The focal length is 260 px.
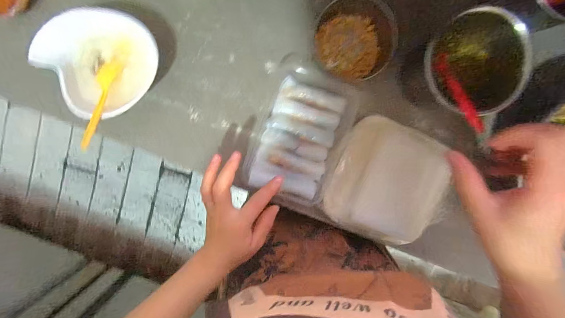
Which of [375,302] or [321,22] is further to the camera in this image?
[321,22]

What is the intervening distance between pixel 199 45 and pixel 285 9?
0.13 meters

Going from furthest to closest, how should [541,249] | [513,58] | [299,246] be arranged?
[299,246], [513,58], [541,249]

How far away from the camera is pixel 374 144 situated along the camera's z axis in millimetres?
350

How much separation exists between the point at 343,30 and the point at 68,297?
1.15 meters

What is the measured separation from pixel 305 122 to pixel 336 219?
0.464 ft

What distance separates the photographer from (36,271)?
110.9 centimetres

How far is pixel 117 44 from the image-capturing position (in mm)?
330

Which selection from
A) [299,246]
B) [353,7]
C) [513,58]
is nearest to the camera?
[513,58]

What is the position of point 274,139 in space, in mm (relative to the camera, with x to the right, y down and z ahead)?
(-11, -27, 352)

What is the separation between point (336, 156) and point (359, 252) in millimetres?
150

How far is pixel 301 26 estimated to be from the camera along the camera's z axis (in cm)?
35.5

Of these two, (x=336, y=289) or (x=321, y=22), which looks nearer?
(x=336, y=289)

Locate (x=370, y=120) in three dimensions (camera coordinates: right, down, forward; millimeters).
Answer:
(119, -52, 345)

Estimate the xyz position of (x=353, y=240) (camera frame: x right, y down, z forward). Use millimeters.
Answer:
(110, 127, 398)

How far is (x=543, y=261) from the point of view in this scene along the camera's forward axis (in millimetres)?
201

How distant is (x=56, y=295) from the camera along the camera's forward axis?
84.1 centimetres

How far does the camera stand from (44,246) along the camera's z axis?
3.855 ft

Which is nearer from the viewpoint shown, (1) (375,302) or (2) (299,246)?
(1) (375,302)

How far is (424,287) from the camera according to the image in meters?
0.24

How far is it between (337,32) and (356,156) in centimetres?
17.3

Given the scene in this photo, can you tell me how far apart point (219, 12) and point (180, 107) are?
139 millimetres

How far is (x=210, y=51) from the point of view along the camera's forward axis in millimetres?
354
